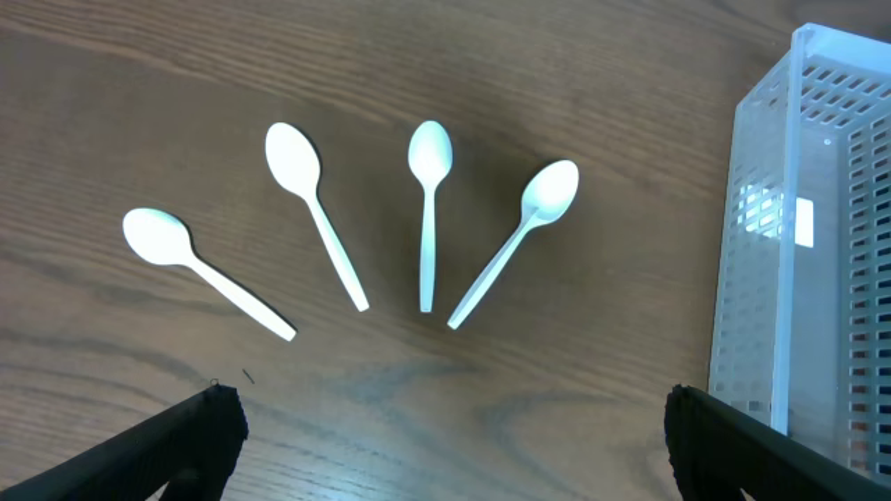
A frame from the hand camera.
Question: my fingertips and the white basket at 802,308, less than 19 cm apart? Format: JSON
Answer: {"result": false}

Question: my fingertips and the plastic spoon at 293,159, less than 20 cm apart? Format: JSON
Answer: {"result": false}

